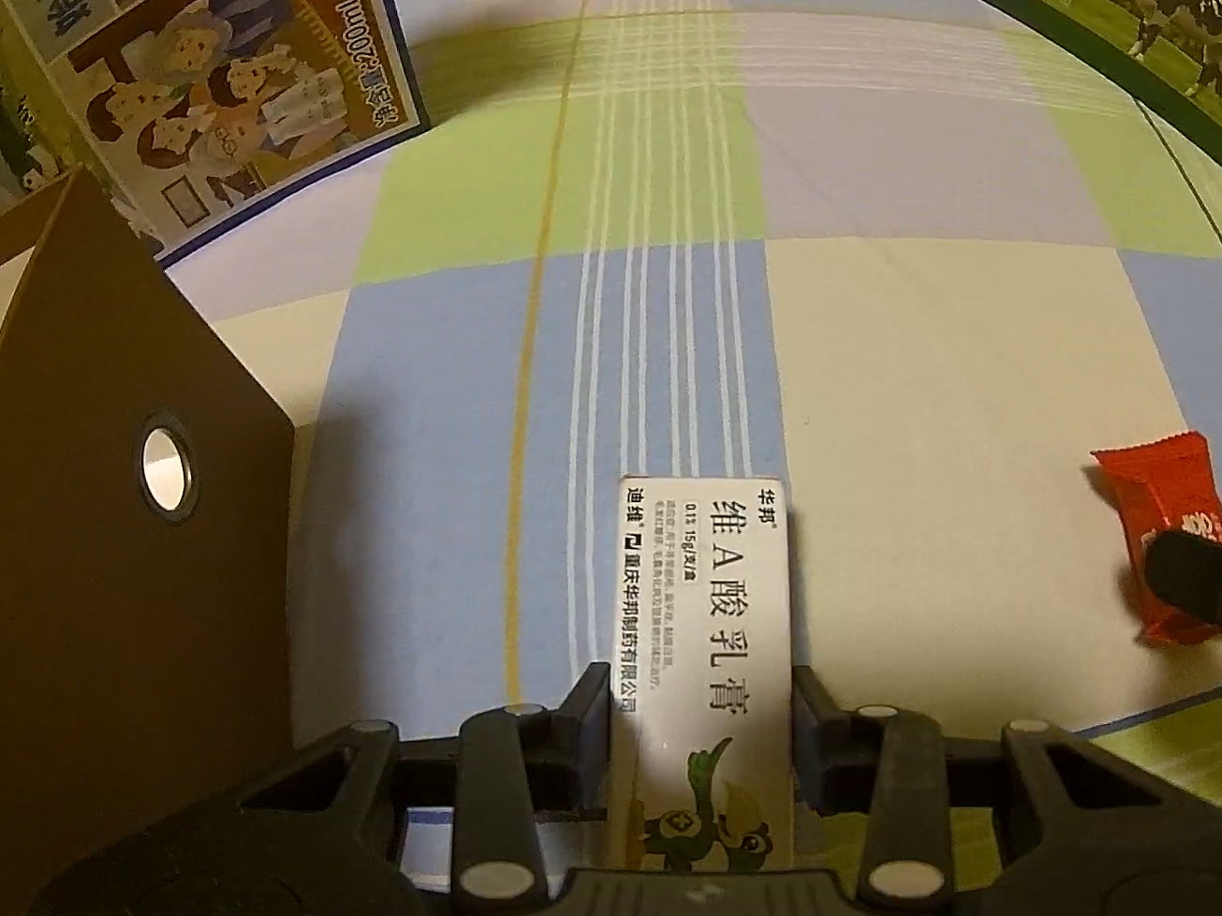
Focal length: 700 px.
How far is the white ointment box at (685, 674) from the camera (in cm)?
14.6
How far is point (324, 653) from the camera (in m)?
0.170
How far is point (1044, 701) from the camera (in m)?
0.169
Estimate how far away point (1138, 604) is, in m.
0.178
